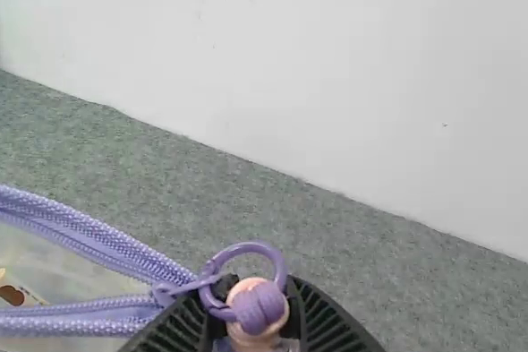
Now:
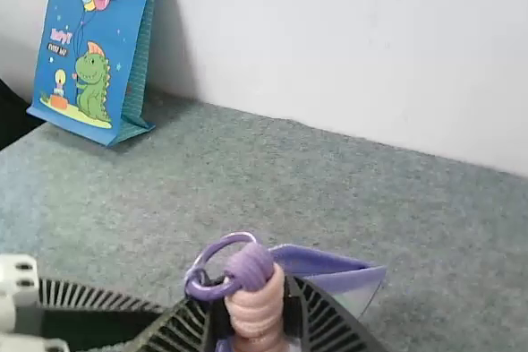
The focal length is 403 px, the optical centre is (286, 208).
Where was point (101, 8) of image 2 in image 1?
out of view
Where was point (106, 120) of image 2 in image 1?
out of view
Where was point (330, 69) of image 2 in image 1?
[156, 60]
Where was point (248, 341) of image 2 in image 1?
moved
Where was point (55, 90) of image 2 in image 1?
out of view
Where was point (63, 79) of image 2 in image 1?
out of view
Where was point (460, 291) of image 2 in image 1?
hidden
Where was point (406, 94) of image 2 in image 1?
[231, 100]
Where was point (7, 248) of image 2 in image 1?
out of view
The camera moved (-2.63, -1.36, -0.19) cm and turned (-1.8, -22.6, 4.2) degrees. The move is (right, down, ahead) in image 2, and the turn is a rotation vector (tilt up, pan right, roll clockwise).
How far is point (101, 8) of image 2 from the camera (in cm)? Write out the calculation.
In image 1: out of view, so can't triangulate
Depth by eye: about 52.4 cm
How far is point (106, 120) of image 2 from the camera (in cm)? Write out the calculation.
In image 1: out of view, so can't triangulate
Depth by eye: about 53.5 cm
